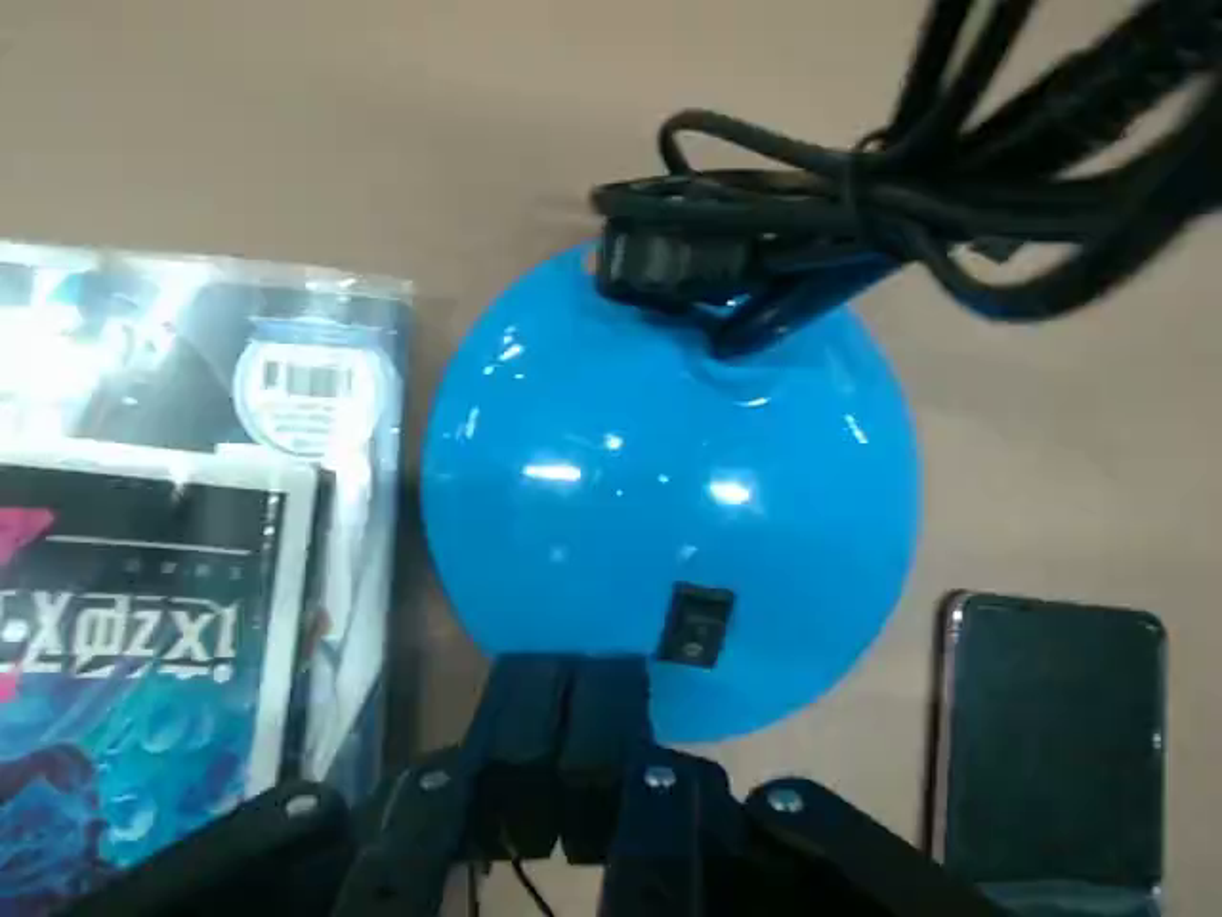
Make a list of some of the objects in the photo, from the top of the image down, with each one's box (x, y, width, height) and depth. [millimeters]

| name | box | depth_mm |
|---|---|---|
| black cable bundle | [592, 0, 630, 355] | 136 |
| plastic-wrapped package | [0, 245, 411, 668] | 172 |
| blue ball | [422, 246, 498, 497] | 192 |
| black smartphone | [928, 592, 239, 325] | 216 |

